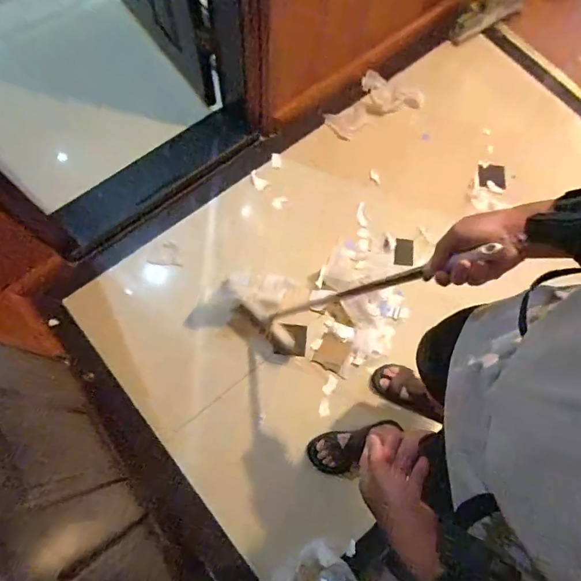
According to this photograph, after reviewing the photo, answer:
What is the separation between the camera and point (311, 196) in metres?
1.530

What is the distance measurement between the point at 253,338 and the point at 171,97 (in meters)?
1.226

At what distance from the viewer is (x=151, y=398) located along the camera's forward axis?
4.258ft

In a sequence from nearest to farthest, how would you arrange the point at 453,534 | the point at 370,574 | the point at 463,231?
the point at 453,534 < the point at 463,231 < the point at 370,574

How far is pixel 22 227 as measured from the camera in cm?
128.5

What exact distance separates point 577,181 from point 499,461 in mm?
1563

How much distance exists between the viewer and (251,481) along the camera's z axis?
121.3 cm

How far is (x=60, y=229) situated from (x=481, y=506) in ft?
4.542

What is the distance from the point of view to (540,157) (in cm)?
159.3

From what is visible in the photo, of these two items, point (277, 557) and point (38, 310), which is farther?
point (38, 310)

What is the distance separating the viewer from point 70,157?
1.674 m

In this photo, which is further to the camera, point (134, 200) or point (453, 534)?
point (134, 200)

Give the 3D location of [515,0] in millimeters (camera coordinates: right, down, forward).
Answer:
(852, -1099, 1599)

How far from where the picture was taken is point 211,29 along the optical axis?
1297 mm

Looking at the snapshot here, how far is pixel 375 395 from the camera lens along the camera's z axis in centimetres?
130.2

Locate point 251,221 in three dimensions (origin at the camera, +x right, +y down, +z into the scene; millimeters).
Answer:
(-140, -245, 1503)

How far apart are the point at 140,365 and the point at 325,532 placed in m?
0.737

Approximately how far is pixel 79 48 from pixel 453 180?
1.581 meters

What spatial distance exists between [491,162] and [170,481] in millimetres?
1523

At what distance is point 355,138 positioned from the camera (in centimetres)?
157.6

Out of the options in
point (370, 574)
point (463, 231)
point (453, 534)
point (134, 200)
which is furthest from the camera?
point (134, 200)

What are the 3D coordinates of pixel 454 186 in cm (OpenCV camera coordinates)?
(59.2, -37.6, 152.6)

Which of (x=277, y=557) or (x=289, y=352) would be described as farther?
(x=289, y=352)
